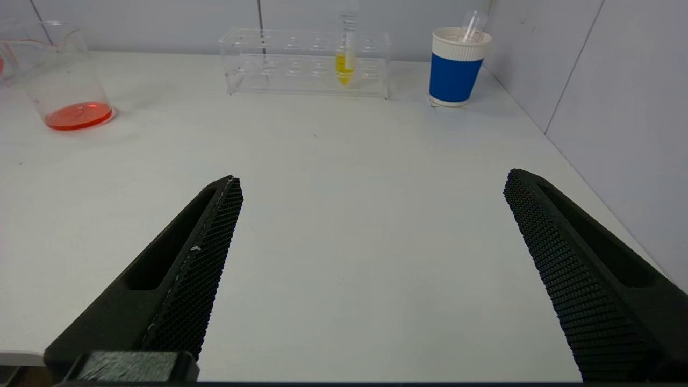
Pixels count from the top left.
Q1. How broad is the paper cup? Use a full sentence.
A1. The width of the paper cup is 0.063 meters.

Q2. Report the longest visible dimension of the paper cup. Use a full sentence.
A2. From one end to the other, the paper cup is roughly 0.089 meters.

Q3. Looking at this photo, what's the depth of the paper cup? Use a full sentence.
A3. From the viewpoint of this photo, the paper cup is 0.450 meters away.

